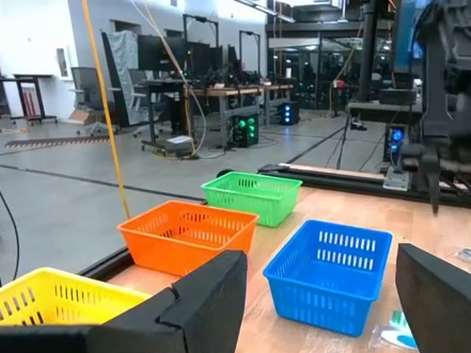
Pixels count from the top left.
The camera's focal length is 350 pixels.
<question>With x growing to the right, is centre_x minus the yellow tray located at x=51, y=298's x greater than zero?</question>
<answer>yes</answer>
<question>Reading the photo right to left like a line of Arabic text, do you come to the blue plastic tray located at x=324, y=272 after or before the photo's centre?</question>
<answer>before</answer>
